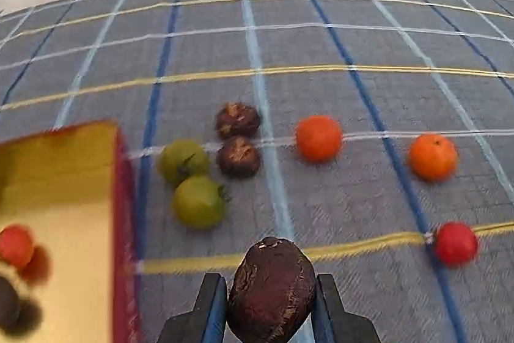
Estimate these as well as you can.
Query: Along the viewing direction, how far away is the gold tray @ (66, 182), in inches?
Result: 11
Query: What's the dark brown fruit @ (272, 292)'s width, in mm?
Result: 26
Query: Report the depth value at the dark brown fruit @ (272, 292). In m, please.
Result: 0.11
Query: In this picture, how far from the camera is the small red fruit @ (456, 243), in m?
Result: 0.23
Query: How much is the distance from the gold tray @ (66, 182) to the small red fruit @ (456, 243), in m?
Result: 0.30
